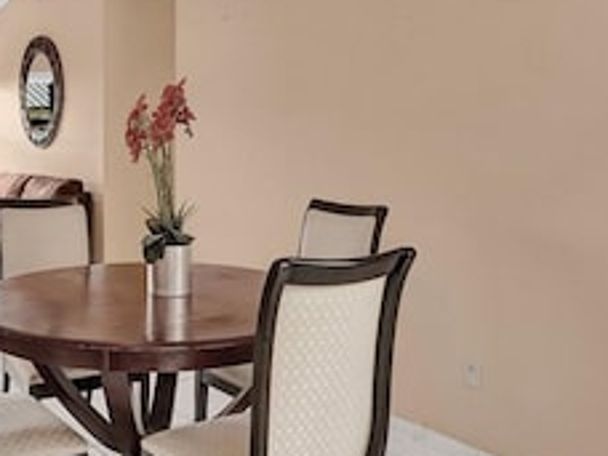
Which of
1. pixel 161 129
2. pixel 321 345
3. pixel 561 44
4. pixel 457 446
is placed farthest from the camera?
pixel 457 446

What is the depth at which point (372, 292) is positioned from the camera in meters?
2.02

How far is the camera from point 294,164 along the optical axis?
3.98 meters

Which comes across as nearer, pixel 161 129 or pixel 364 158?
pixel 161 129

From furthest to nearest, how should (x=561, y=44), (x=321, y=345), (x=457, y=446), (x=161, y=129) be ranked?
(x=457, y=446) > (x=561, y=44) > (x=161, y=129) > (x=321, y=345)

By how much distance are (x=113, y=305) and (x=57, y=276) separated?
0.54m

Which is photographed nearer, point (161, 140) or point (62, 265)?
point (161, 140)

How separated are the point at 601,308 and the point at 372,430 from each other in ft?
3.57

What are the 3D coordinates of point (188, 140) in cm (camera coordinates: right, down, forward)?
(-69, -52, 461)

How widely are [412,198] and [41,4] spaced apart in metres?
4.25

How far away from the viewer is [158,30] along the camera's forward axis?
562cm

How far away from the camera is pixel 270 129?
161 inches

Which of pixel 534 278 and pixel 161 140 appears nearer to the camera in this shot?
pixel 161 140

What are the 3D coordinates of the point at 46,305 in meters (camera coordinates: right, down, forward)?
(-0.79, 0.23, 2.41)

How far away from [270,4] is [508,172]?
160 centimetres

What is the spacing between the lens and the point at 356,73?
143 inches

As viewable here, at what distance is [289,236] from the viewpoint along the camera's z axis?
408 centimetres

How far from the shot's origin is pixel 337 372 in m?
2.02

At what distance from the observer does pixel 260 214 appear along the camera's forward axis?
13.9 feet

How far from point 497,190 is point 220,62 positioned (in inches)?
74.0

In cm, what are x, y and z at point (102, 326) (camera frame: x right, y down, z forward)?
(-56, 26, 219)

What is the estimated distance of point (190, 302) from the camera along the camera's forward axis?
2.52 meters

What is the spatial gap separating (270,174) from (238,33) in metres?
0.80
